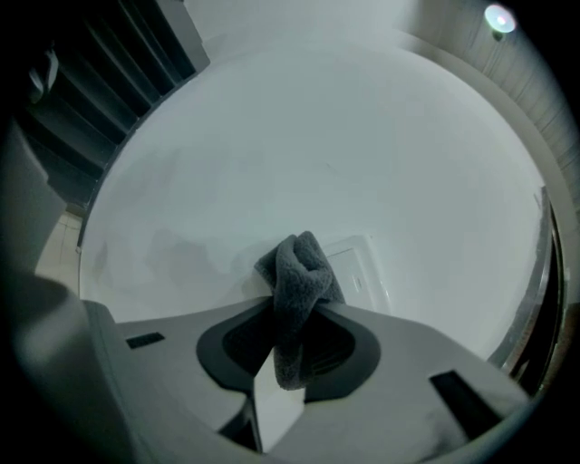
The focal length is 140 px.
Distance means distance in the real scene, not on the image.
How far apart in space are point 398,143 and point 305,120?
0.144 metres

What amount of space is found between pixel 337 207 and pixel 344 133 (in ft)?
0.398

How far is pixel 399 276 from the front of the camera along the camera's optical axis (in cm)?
10.1

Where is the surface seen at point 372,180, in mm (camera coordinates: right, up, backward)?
(89, 51, -135)

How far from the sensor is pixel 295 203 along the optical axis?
0.138 m

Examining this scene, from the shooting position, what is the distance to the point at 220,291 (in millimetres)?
119

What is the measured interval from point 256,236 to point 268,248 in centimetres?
1.7

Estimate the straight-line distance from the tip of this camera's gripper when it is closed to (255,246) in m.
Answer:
0.050

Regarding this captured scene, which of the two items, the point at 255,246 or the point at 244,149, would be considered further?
the point at 244,149

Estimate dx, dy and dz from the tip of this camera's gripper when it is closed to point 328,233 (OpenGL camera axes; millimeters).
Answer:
(41, 47, -17)

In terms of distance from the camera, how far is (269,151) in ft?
0.555

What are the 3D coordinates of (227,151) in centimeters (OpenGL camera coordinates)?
(-10.0, 11.6, -18.4)

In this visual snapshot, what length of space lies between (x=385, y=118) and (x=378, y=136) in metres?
0.070

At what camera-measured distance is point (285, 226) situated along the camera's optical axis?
132 mm

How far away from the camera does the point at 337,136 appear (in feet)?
0.537

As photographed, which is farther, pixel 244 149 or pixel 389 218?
pixel 244 149

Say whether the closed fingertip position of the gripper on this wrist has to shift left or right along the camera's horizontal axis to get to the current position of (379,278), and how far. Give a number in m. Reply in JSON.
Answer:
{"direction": "right", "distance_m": 0.084}

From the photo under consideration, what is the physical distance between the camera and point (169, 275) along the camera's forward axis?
0.433 ft

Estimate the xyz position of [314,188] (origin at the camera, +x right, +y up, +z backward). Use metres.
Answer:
(0.024, 0.040, -0.141)

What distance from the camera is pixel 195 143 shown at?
21.2cm

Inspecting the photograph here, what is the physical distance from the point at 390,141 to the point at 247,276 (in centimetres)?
24.9

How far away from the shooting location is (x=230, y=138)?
0.643 feet

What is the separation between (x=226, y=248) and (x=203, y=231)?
1.60 inches

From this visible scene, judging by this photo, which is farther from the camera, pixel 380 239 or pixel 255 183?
pixel 255 183
